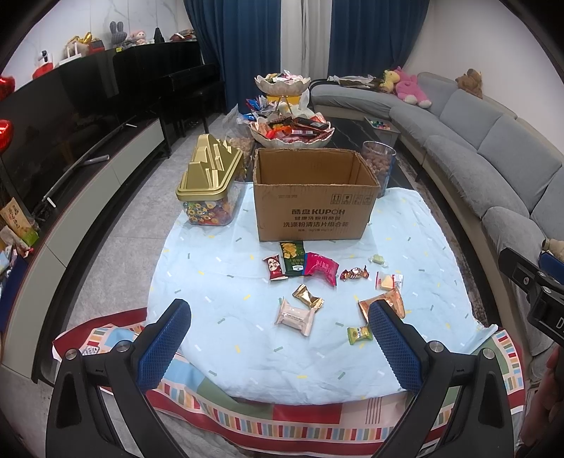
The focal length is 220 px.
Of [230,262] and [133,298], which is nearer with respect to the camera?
[230,262]

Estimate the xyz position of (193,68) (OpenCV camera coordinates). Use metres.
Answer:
(-0.803, -1.597, 1.436)

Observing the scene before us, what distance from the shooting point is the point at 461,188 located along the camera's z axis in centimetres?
80.9

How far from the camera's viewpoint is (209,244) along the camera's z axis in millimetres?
472

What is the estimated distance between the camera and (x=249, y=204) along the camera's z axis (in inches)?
21.98

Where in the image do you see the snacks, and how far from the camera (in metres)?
(319, 270), 0.400 metres

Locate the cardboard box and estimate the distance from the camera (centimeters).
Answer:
(314,197), 37.9 centimeters

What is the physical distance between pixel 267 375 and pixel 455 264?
0.512 m

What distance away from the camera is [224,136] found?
0.609m

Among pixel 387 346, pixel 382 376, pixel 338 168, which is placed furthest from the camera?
pixel 338 168

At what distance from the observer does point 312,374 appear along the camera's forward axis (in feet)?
0.967

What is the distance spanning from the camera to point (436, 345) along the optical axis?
6.3 centimetres

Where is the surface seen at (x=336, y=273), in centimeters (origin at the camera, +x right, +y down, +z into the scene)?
(11.3, 6.8, 42.1)

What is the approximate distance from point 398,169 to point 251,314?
2.395 ft

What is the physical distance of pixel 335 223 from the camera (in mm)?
433

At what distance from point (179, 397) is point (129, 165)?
1.462 meters

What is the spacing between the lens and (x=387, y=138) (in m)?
1.564

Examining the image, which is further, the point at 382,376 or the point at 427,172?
the point at 427,172

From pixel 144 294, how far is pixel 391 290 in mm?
961
